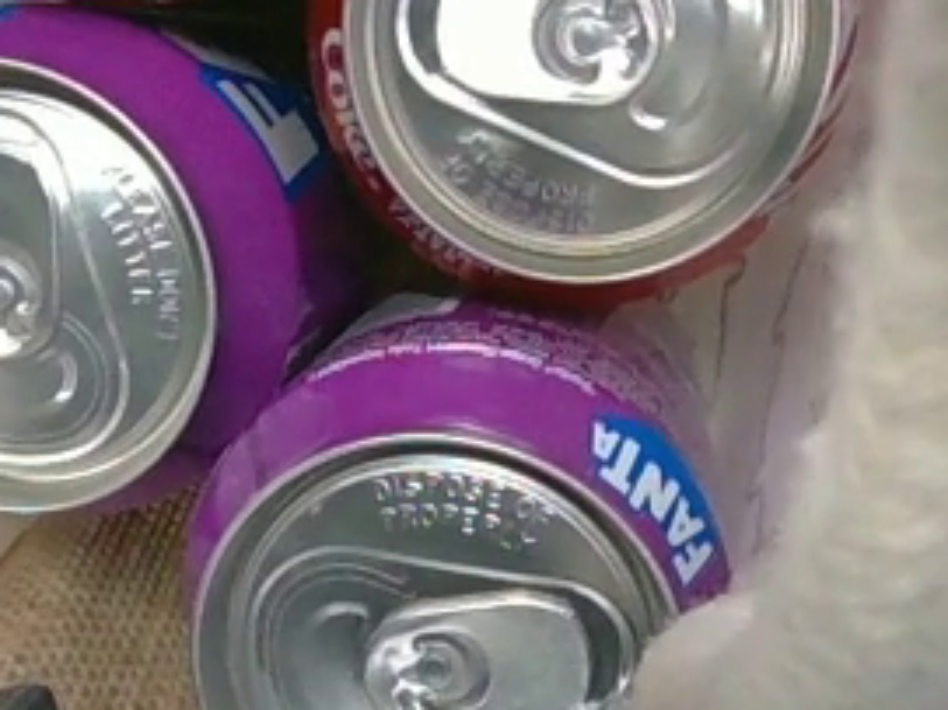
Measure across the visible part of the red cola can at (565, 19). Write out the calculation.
Actual size ≈ 5.9 cm
Edge pixels: (313, 19), (855, 19)
Size in the image = 855 − 313 = 542 px
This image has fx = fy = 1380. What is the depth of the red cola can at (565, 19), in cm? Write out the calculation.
Depth = focal length × actual size ÷ size in the image = 1380 × 5.9 ÷ 542 = 15.0 cm
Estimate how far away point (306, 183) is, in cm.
16.6
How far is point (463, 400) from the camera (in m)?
0.144
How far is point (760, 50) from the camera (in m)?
0.149
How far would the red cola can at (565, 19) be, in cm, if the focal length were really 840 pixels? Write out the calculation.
Depth = focal length × actual size ÷ size in the image = 840 × 5.9 ÷ 542 = 9.1 cm
